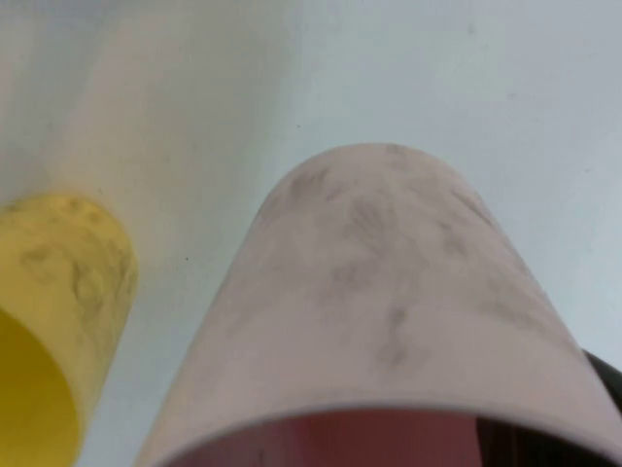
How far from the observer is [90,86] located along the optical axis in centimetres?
23.7

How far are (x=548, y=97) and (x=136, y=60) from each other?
160mm

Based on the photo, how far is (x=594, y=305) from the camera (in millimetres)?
257

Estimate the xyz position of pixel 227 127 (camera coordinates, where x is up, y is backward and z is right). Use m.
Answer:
(0.046, -0.239, -0.032)

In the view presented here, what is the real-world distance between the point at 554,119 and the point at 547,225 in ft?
0.143

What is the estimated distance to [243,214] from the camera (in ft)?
0.828

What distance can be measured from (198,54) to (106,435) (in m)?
0.202

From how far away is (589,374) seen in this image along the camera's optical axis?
0.097m

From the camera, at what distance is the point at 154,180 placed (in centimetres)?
24.9

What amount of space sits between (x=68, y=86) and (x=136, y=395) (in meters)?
0.152

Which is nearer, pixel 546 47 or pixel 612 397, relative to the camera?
pixel 612 397

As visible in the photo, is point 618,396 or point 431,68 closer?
point 618,396

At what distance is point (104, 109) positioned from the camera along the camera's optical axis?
9.45 inches

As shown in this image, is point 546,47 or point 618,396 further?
point 546,47

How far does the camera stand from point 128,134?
242 mm

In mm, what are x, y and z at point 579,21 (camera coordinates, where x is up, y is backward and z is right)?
(80, -216, 100)

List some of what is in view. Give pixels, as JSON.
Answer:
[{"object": "yellow cup", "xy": [49, 321]}, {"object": "pale pink cup", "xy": [389, 291]}]

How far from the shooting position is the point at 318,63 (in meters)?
0.228
